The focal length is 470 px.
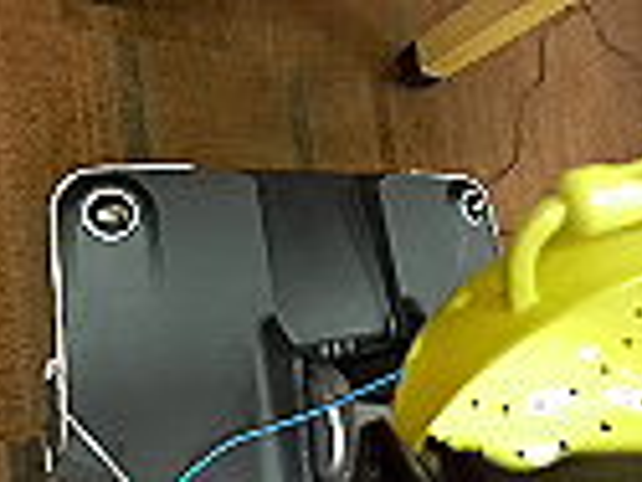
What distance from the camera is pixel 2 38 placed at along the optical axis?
2.297 feet

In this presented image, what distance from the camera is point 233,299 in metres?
0.527

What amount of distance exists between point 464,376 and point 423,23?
1212mm

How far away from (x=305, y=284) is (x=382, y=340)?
0.139m

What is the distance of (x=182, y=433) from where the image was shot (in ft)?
1.543

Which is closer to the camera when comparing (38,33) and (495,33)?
(38,33)

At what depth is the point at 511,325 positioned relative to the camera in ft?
0.441

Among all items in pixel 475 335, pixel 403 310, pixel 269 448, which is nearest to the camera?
pixel 475 335

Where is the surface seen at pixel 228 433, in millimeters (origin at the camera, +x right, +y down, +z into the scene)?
(-97, 202, 487)

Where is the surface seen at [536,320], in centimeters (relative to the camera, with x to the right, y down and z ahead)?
(5.8, 2.1, 12.6)

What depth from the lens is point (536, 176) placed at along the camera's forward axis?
4.358ft

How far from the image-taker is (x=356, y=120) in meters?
1.038

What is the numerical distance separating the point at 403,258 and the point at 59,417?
17.95 inches

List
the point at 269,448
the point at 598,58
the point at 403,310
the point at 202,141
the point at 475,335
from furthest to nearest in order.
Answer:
1. the point at 598,58
2. the point at 202,141
3. the point at 403,310
4. the point at 269,448
5. the point at 475,335

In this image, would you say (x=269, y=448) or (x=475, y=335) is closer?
(x=475, y=335)

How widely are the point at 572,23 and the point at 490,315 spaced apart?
172.8 cm

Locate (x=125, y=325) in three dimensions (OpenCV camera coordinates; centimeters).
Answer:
(-20.0, 8.7, 47.4)

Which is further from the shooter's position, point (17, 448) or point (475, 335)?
point (17, 448)

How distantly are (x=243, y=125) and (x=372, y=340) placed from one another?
0.494 metres

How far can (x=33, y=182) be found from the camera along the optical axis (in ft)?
2.296

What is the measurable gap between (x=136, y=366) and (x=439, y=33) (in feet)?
3.073

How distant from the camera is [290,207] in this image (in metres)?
0.642

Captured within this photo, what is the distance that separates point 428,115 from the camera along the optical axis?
1.154m
